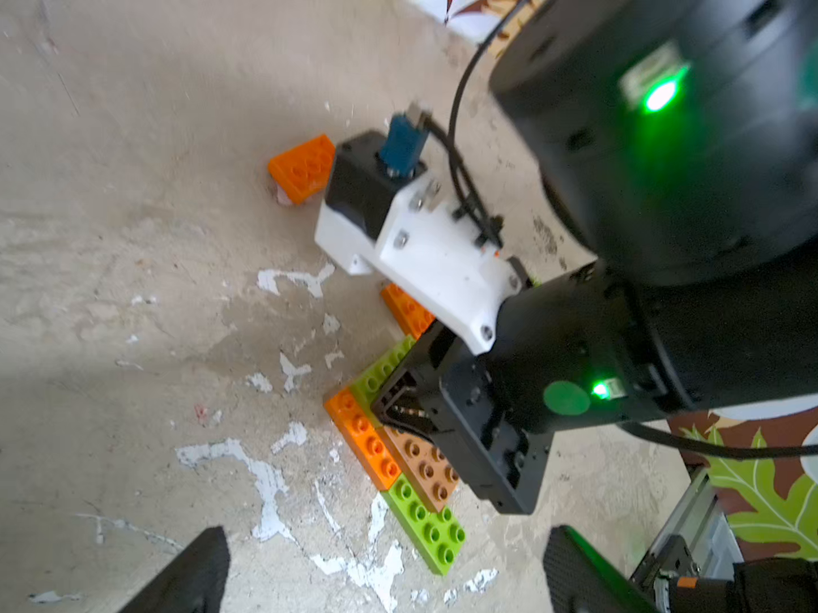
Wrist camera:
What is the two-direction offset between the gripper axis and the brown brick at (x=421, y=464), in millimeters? right by 19, down by 92
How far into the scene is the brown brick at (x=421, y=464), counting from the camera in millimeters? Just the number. 244
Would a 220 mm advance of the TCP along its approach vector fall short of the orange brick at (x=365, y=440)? no
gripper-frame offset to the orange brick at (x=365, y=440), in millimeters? left by 17, down by 75, forward by 122
